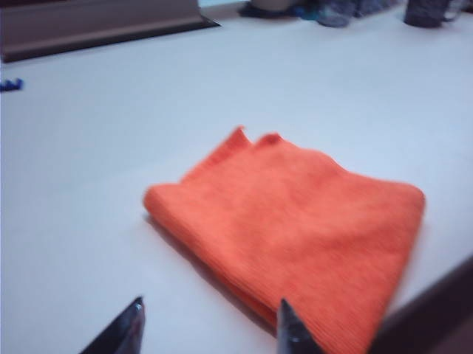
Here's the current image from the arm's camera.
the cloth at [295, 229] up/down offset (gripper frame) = 67 mm down
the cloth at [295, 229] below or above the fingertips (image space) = above
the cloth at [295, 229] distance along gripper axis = 125 mm
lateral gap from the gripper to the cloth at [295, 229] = 46 mm to the right
